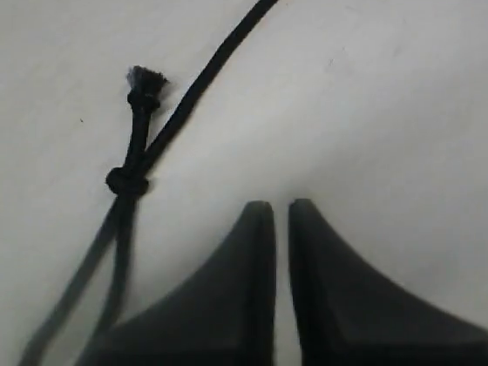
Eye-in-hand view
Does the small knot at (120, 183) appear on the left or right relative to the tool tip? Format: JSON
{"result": "left"}
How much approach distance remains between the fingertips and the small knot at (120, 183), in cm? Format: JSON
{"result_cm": 9.9}
